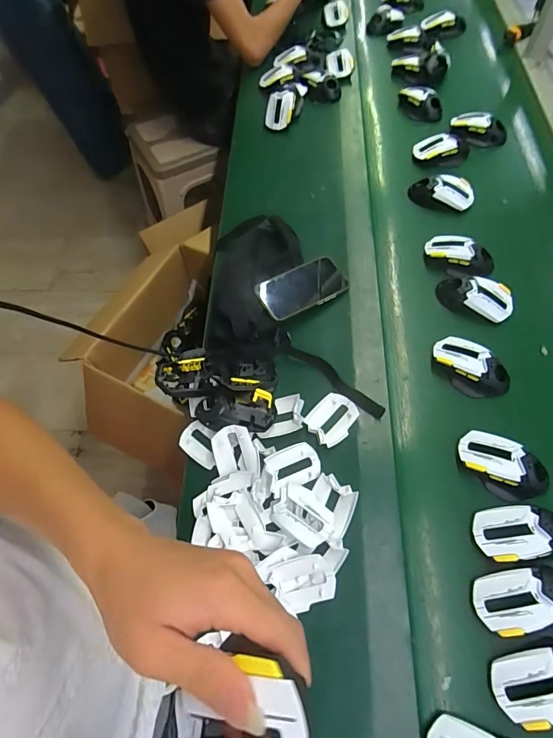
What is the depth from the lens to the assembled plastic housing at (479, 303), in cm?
68.2
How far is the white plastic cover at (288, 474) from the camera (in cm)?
57.8
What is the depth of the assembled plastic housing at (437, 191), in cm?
79.6
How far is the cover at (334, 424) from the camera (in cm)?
61.1
